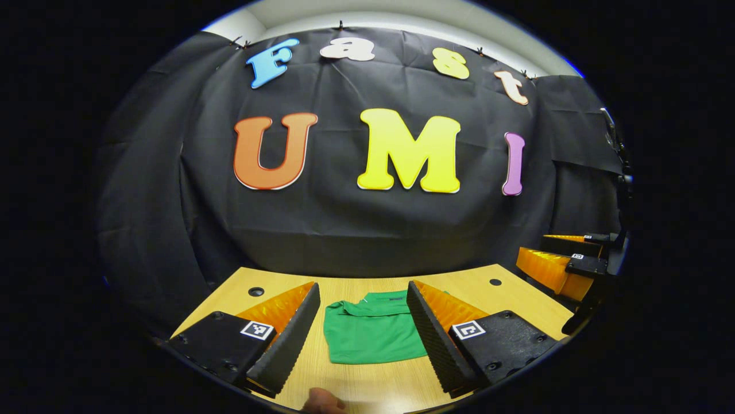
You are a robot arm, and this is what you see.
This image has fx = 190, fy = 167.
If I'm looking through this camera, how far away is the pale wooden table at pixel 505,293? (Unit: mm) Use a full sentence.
In camera coordinates, the pale wooden table at pixel 505,293 has a depth of 419mm.

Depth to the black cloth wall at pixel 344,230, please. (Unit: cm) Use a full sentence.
The estimated depth of the black cloth wall at pixel 344,230 from the camera is 55.0cm.

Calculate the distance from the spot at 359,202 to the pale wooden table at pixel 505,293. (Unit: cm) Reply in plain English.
Straight-line distance, the spot at 359,202 to the pale wooden table at pixel 505,293: 59.9cm.

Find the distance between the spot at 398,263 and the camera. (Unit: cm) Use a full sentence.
The distance from the camera to the spot at 398,263 is 59.8cm.

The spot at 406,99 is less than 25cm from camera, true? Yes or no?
No.

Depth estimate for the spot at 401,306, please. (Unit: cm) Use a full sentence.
The camera sees the spot at 401,306 at a depth of 42.1cm.

